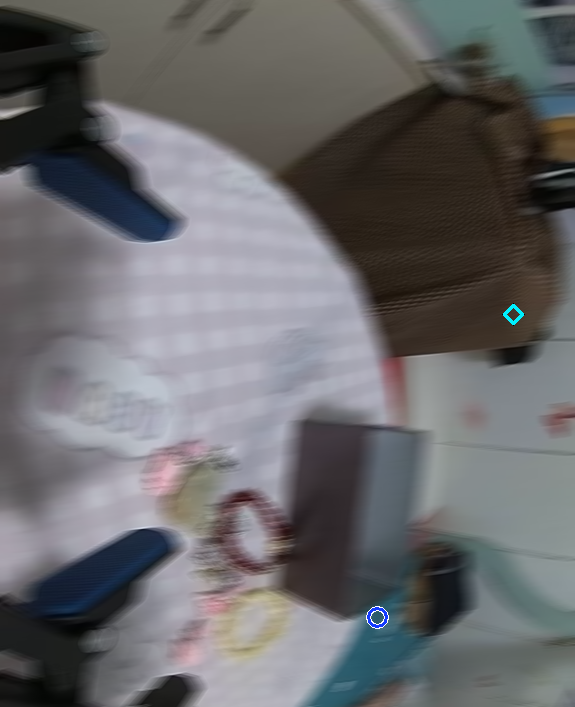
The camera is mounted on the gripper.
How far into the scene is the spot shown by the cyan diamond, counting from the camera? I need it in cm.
65.0cm
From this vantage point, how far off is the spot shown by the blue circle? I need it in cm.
85.8cm
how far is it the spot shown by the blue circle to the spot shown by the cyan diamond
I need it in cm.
94.3cm
